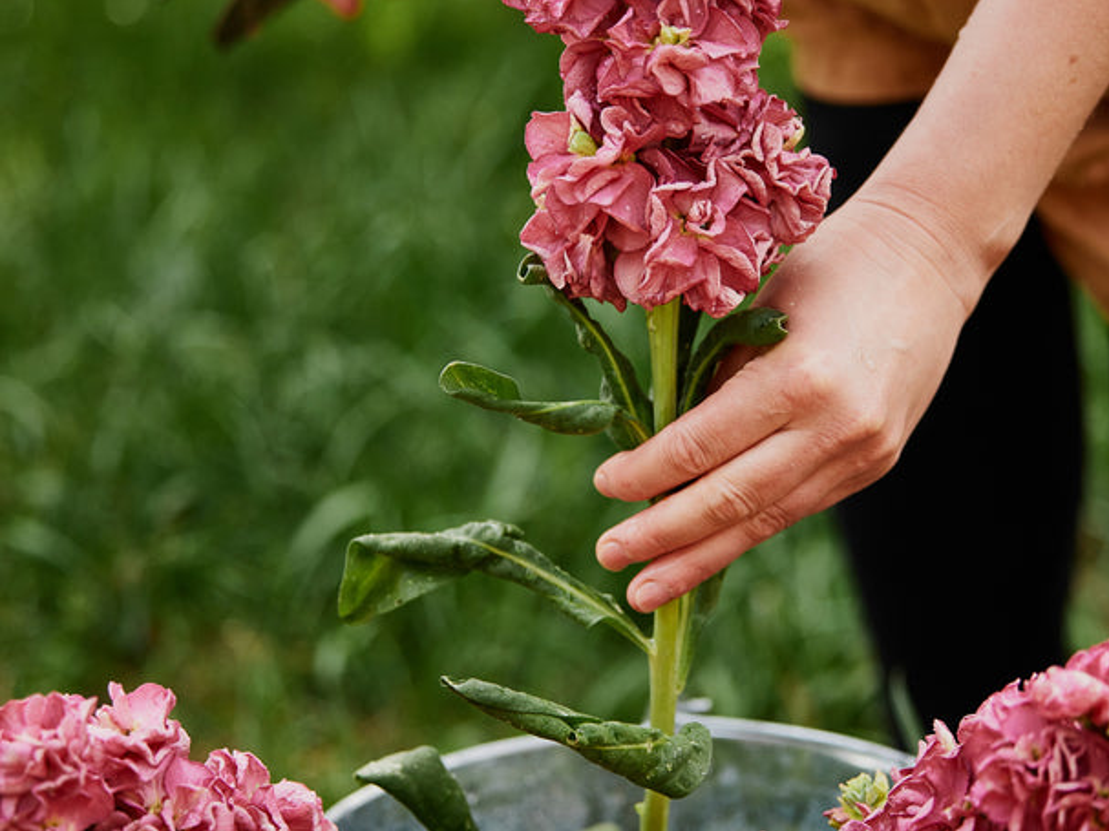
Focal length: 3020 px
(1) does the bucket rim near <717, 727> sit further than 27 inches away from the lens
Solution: Yes
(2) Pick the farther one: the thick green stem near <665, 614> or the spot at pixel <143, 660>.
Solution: The spot at pixel <143, 660>
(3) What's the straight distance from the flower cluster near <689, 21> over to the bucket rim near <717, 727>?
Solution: 13.7 inches
